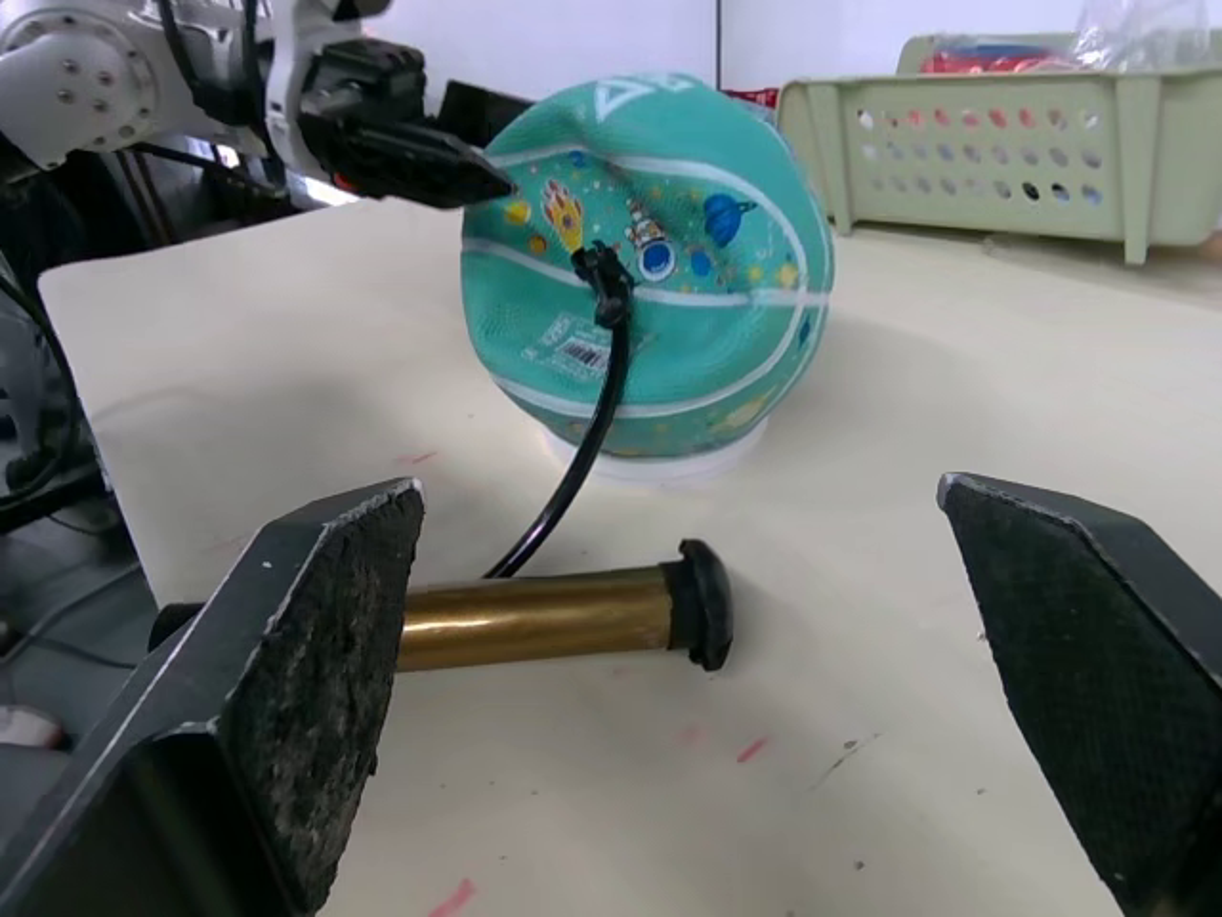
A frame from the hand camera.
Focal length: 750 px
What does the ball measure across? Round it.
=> 16 cm
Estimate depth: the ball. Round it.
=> 30 cm
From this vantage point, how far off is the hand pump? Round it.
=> 25 cm
